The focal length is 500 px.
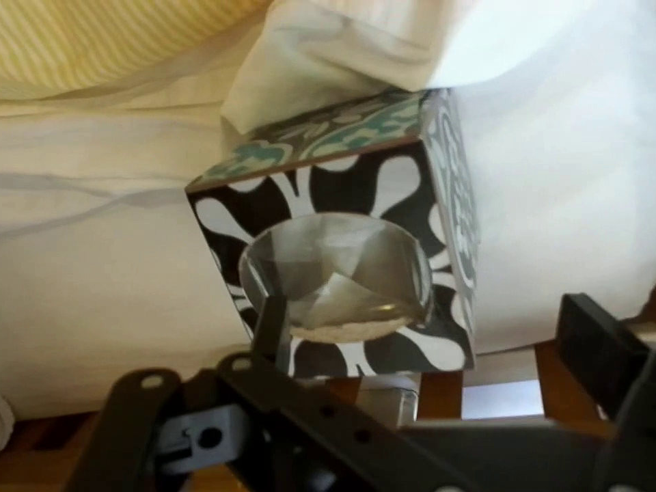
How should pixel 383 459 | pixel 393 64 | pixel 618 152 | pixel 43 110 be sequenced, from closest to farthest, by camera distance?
1. pixel 383 459
2. pixel 393 64
3. pixel 618 152
4. pixel 43 110

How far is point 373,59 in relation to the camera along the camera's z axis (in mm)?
261

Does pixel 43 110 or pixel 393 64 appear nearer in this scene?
pixel 393 64

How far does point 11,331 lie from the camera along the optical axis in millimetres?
520

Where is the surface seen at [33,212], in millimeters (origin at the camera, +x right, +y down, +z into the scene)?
(-250, -29, 428)

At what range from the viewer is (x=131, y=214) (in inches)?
15.86

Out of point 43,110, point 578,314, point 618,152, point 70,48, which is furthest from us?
point 43,110

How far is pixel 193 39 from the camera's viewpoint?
0.32m

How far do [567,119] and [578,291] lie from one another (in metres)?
0.12

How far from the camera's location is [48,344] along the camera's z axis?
0.51 metres

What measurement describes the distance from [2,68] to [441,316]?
318 mm

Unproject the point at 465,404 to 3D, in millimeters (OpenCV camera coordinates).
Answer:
(113, 129, 408)

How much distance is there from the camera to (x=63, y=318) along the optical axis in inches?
19.09

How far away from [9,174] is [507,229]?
0.38 metres

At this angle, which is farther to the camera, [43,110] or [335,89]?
[43,110]

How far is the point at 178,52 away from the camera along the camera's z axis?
1.098ft

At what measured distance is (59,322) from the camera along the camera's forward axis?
19.30 inches

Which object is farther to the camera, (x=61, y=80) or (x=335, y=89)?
(x=61, y=80)

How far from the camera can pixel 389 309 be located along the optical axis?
234 millimetres

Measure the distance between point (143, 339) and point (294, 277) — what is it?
269mm

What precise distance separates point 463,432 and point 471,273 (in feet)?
0.53

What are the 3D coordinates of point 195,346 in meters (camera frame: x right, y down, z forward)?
(-0.120, 0.092, 0.456)

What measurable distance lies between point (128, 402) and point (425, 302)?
0.15 meters
